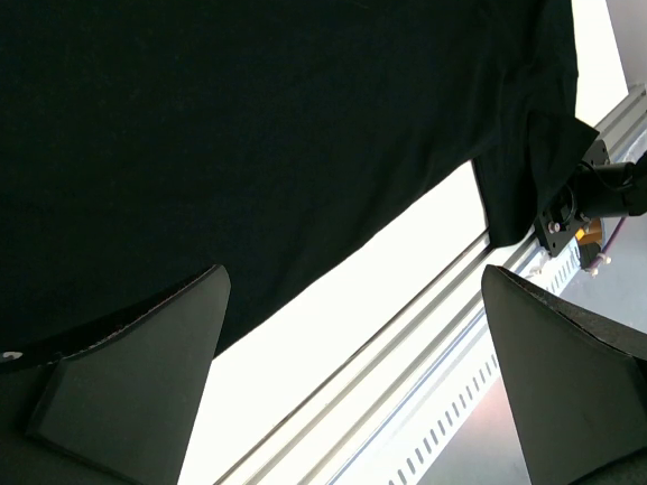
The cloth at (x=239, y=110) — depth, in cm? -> 27.5
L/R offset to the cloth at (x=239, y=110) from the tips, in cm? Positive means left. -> +7.2
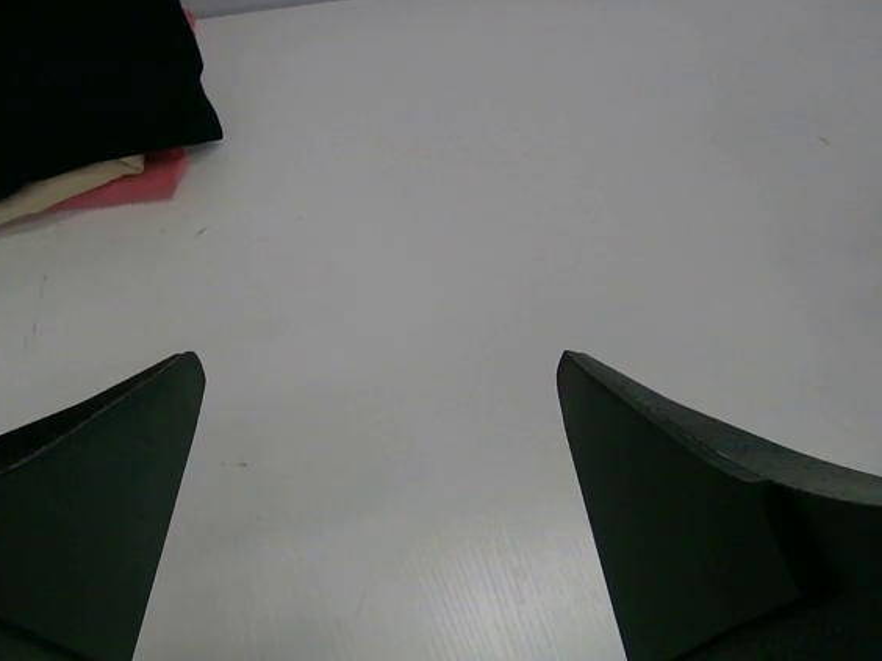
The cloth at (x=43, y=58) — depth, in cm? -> 44.0
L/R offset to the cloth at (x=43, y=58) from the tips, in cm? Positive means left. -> +24.7
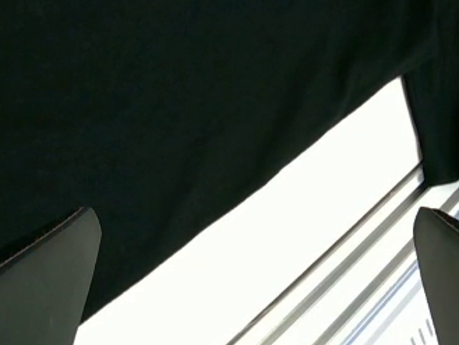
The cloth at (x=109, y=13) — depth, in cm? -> 27.4
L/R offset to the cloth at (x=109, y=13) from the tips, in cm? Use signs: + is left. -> +7.3
